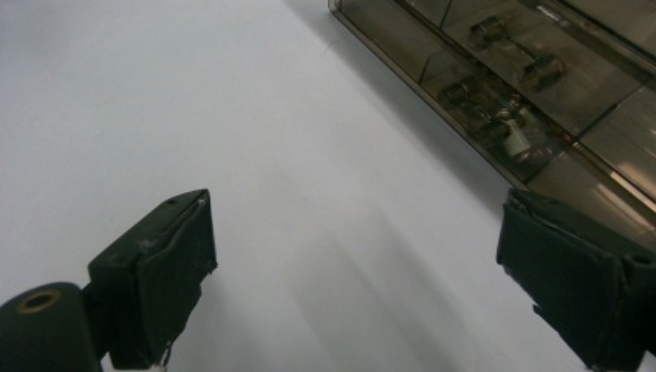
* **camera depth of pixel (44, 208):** 143 mm
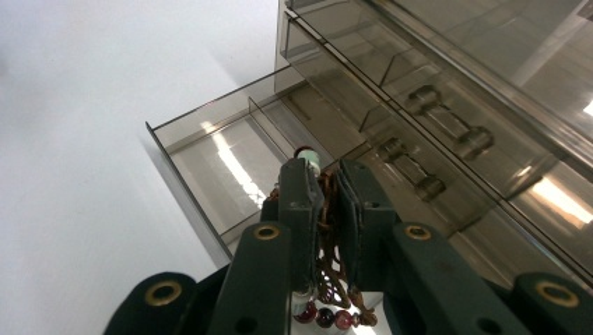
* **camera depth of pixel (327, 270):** 92 mm
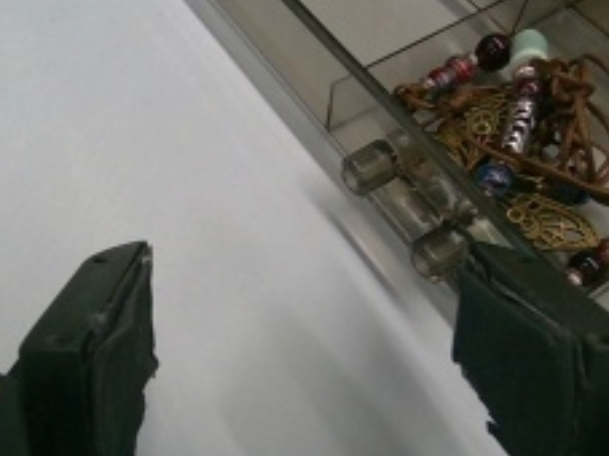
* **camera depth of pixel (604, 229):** 150 mm
